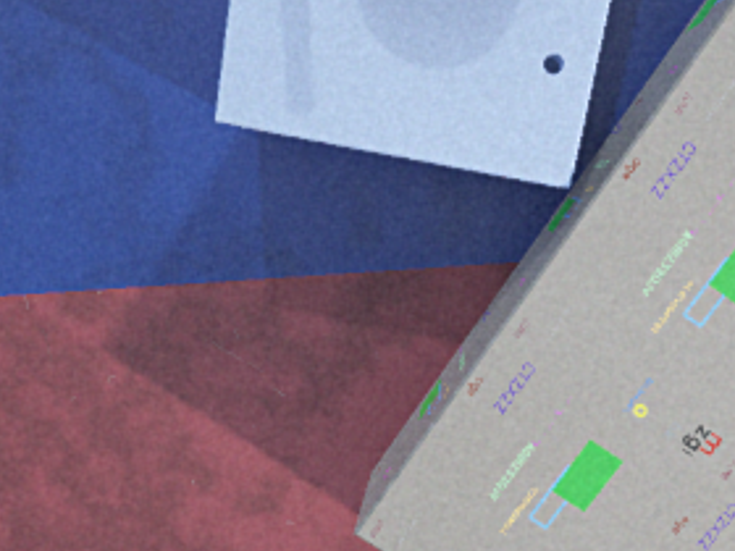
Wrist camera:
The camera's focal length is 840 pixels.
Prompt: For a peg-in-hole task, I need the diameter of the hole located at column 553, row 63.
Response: ~0.4 centimeters

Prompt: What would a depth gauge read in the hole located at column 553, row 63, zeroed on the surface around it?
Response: ~0.8 centimeters

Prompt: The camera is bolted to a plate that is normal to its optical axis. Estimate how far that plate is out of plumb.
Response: ~81°

